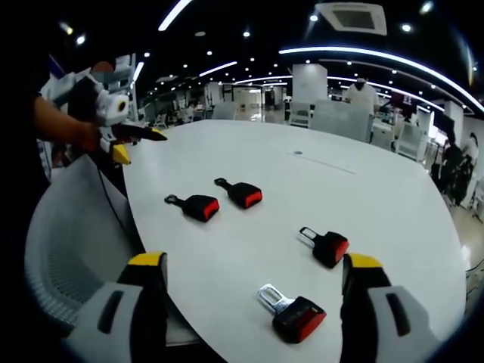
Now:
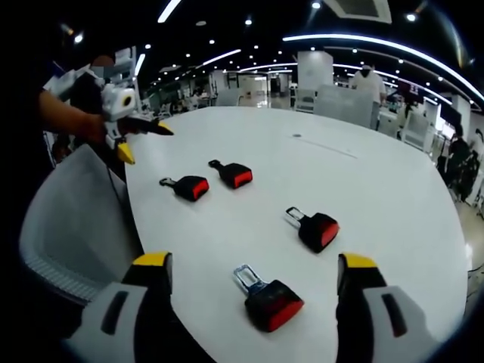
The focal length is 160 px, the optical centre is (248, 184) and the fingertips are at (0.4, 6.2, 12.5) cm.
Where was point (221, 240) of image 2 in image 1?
[239, 262]
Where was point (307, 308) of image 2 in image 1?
[328, 318]
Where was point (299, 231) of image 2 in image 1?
[313, 249]
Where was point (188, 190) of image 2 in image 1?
[198, 210]
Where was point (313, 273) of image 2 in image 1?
[329, 287]
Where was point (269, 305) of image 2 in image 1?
[298, 319]
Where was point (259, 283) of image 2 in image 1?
[283, 301]
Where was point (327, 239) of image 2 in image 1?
[340, 255]
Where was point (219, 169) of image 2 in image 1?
[227, 187]
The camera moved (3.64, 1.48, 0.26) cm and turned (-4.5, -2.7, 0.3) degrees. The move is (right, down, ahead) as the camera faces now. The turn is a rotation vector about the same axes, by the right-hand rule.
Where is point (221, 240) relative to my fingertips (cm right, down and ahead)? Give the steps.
In image 1: (239, 262)
Lens distortion: small
Without the rotation = (239, 262) rotated by (4.5, 2.7, -0.3) degrees = (247, 247)
Shift in x = 247 - 221 = 26 px
Pixels from centre = 247 - 248 = -1 px
Depth = (focal length * move right - pixels from centre * move ahead) / shift = (160 * 3.64 - (-1) * 0.26) / 26 = (582.4 - (-0.26)) / 26 = 582.66 / 26 = 22.4 cm
Right of the camera ≈ -3.9 cm
Down from the camera ≈ 8.3 cm
From the fingertips = (right, down, depth) - fingertips = (-3.9, 8.3, 22.4) - (0.4, 6.2, 12.5) = (-4.3, 2.1, 9.9) cm
Would the fingertips close on that exact spot? no
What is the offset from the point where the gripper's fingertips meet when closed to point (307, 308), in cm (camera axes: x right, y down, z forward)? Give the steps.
In image 1: (328, 318)
Lens distortion: too large to triangulate
Estimated depth ≈ 13.2 cm
Right of the camera ≈ 6.7 cm
Down from the camera ≈ 14.0 cm
From the fingertips = (right, down, depth) - fingertips = (6.7, 14.0, 13.2) - (0.4, 6.2, 12.5) = (6.3, 7.8, 0.7) cm
Would the fingertips close on that exact spot? no
